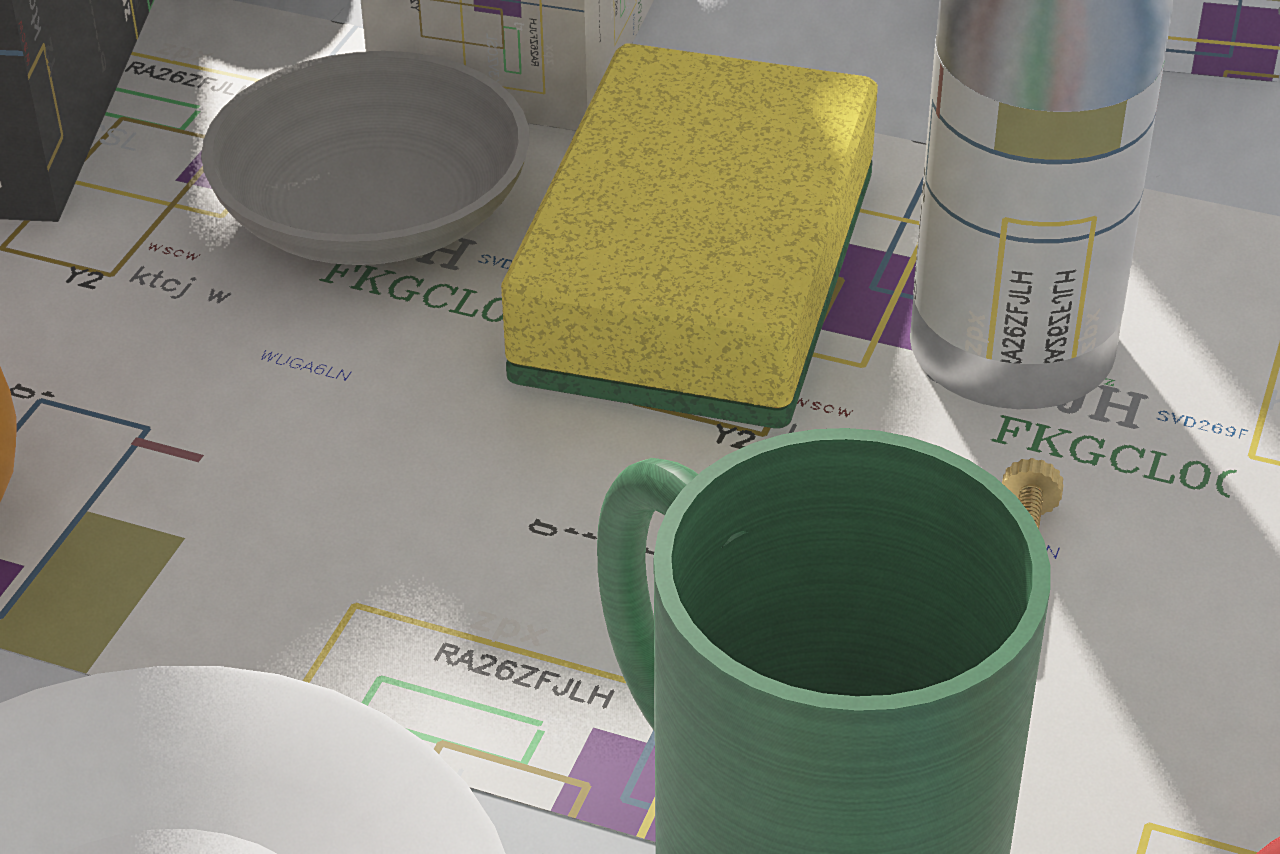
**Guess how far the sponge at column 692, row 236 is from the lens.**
60.5 cm.

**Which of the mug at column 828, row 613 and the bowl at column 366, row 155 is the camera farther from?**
The bowl.

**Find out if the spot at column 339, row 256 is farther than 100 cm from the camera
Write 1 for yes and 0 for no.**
0

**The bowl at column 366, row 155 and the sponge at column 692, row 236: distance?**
12.1 cm.

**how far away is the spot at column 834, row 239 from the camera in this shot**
62.2 cm.

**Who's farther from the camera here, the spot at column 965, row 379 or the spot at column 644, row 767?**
The spot at column 965, row 379.

